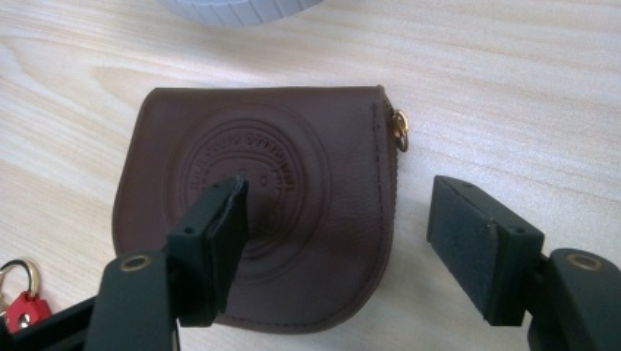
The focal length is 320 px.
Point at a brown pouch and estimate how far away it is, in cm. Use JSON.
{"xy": [302, 138], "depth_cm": 11.0}
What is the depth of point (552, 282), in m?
0.059
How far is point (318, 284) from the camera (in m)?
0.104
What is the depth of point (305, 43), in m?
0.145
